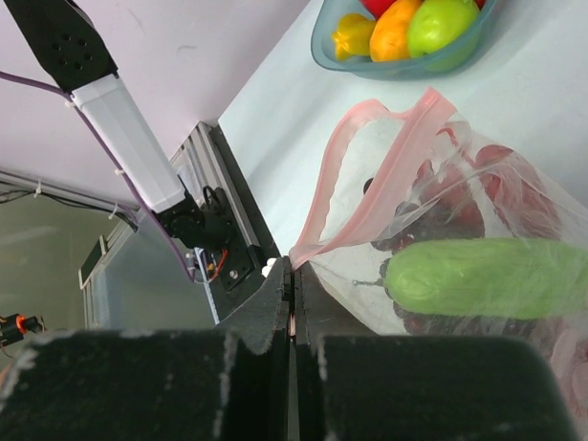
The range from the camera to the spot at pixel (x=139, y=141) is 470 millimetres.
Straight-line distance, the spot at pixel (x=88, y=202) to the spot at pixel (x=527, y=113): 853 millimetres.
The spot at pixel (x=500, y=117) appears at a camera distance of 401 millimetres.
